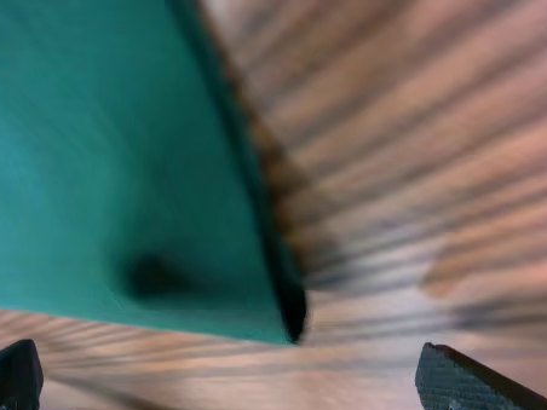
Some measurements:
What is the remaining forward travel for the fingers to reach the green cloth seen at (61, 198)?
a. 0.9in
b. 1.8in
a. 0.9in

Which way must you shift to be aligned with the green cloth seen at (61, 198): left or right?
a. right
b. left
b. left

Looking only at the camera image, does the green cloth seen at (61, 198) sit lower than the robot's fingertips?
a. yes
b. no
b. no

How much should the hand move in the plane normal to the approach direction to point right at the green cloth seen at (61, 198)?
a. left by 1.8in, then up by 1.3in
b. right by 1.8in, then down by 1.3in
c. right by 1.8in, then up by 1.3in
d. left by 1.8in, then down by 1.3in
a. left by 1.8in, then up by 1.3in

